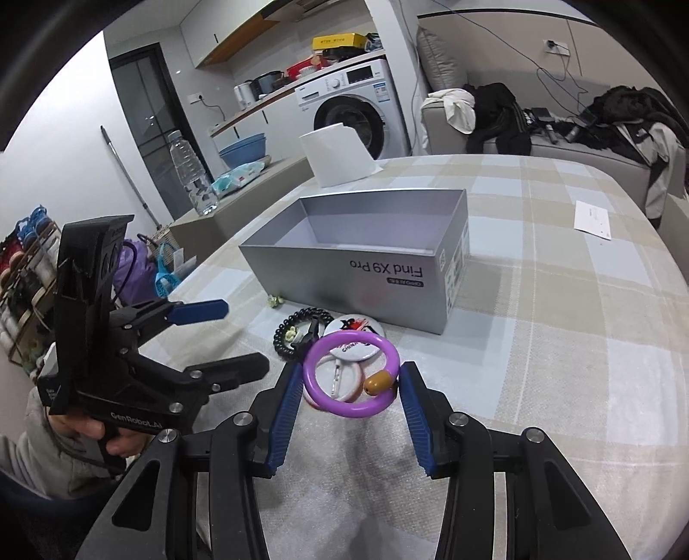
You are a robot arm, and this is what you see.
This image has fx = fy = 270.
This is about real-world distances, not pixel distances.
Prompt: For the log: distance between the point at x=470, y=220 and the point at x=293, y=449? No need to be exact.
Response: 27 cm

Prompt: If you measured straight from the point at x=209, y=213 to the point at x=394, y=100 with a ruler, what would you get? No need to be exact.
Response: 114 cm

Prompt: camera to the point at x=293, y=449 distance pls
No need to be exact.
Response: 14 cm

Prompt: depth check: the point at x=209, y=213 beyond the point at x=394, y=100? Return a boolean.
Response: false

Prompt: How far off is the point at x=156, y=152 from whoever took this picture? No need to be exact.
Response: 149 cm

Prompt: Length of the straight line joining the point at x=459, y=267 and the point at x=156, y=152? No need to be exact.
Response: 245 cm

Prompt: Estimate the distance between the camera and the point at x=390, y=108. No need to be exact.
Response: 112 cm

